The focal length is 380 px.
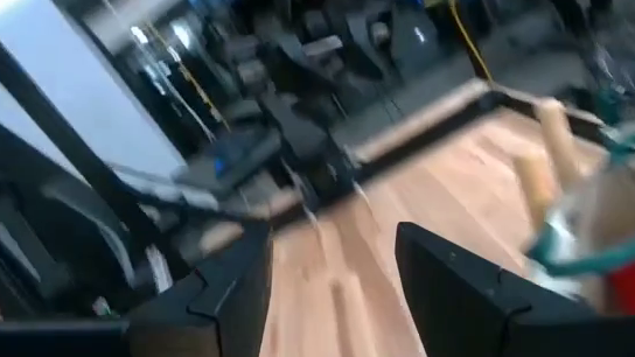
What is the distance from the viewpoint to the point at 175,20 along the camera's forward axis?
126.99 inches

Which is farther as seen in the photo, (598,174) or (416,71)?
(416,71)

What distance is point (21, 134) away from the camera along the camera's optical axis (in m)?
2.944

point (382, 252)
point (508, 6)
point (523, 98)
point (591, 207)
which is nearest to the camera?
point (591, 207)

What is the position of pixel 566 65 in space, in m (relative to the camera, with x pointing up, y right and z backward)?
(0.764, 1.684, -2.576)

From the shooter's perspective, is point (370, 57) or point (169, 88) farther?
point (169, 88)

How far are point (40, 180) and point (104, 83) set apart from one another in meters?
1.092

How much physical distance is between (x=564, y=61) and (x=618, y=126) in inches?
114.05

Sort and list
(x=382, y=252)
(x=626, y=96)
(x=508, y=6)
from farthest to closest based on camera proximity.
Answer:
1. (x=508, y=6)
2. (x=382, y=252)
3. (x=626, y=96)

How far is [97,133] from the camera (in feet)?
10.550

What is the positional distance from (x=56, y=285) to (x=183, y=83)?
193.4 centimetres

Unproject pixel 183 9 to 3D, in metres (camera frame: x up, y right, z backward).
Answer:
(1.465, -1.162, -3.199)

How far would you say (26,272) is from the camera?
2528mm

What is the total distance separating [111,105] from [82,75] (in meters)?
0.332

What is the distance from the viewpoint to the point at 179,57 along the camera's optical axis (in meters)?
3.335

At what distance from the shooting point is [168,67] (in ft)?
11.017

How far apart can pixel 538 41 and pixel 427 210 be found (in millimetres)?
3303

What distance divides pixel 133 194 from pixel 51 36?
3.180 metres

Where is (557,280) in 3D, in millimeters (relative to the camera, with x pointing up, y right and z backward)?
(-56, 133, -213)

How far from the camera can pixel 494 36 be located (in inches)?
133.46

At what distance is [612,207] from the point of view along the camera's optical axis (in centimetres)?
24.6

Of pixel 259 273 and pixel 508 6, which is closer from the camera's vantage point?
pixel 259 273

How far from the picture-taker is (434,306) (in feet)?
0.274
